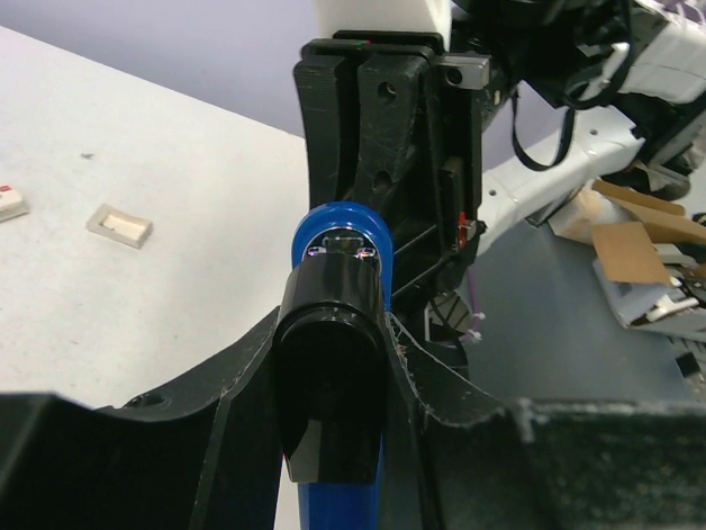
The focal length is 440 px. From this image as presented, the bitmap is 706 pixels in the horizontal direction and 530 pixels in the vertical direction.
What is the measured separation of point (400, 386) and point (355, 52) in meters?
0.131

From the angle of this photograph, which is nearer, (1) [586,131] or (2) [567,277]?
(1) [586,131]

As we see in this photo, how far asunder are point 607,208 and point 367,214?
676mm

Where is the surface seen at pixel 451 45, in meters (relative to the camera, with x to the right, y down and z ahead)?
(0.045, -0.100, 0.201)

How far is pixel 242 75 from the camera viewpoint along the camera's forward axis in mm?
643

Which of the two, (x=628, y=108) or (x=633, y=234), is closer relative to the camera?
(x=628, y=108)

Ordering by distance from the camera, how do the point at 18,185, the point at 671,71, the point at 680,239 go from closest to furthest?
the point at 671,71 < the point at 18,185 < the point at 680,239

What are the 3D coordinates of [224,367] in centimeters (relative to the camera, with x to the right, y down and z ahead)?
(-2.7, 2.1, 9.2)

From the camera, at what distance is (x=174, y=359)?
392 mm

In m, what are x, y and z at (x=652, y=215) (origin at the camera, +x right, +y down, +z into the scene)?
(0.495, -0.082, 0.727)

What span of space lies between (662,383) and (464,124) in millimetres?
632

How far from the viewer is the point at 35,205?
17.12 inches

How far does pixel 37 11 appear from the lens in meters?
0.596

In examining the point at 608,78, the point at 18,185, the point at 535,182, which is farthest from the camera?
the point at 18,185

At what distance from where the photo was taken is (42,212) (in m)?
0.434

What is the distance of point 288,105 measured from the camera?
2.201 ft

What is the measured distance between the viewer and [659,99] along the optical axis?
405mm

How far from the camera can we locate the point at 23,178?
449 mm

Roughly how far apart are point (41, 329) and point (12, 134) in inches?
9.91

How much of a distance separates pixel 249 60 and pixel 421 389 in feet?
2.127

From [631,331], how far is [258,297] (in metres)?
0.560

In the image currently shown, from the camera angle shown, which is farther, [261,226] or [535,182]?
[261,226]

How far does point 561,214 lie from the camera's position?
722mm
